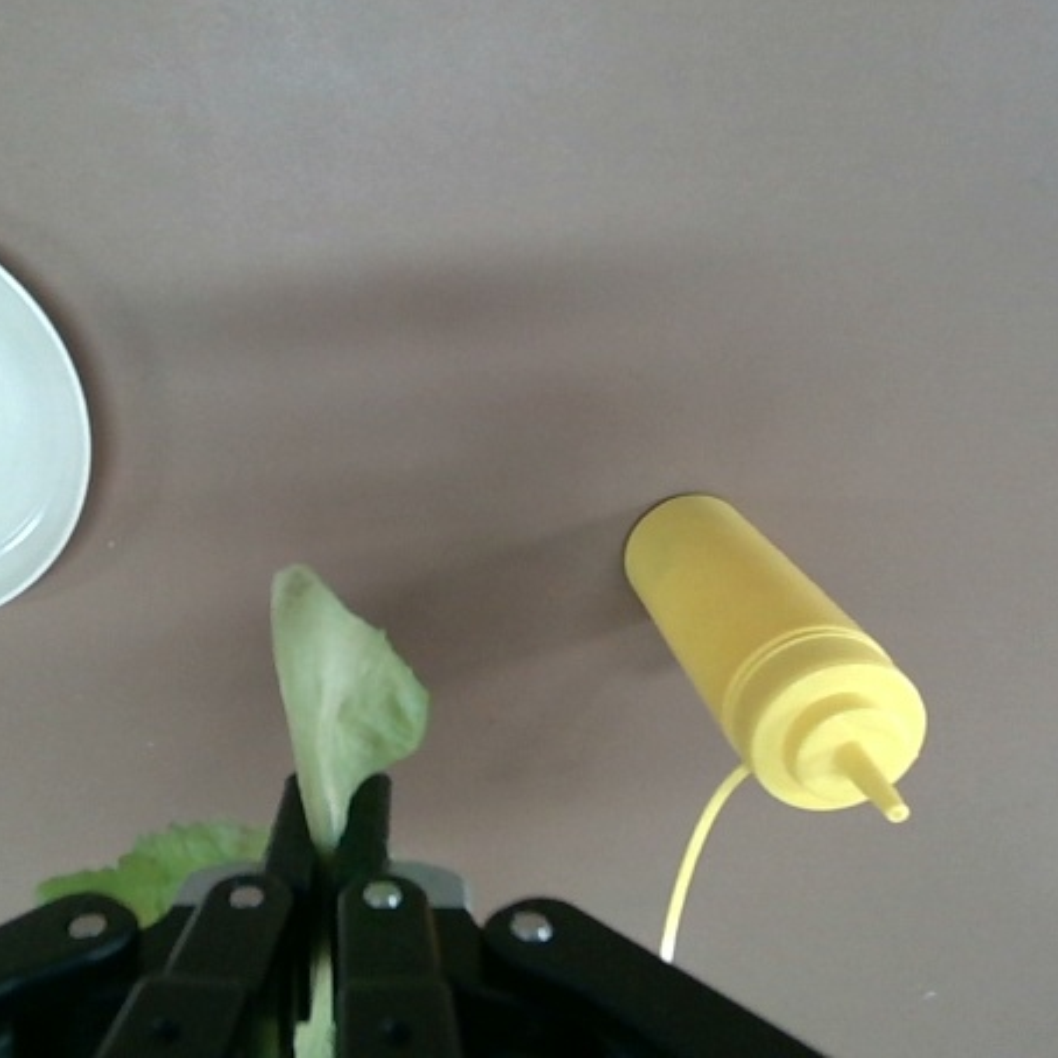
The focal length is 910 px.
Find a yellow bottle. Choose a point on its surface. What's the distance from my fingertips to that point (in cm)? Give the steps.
Where the fingertips would meet: pixel (342, 831), depth ≈ 16.4 cm
Yellow bottle: pixel (770, 662), depth ≈ 31.6 cm
Forward = object depth - fingertip depth = 31.6 - 16.4 = 15.2 cm
Right of the fingertips ≈ 14.0 cm
Down from the fingertips ≈ -0.3 cm
Total distance = sqrt(forward^2 + right^2 + down^2) = sqrt(15.2^2 + 14.0^2 + (-0.3)^2) = 20.7 cm
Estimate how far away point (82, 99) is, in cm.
37.5
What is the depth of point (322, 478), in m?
0.439
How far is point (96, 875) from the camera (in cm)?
16.3
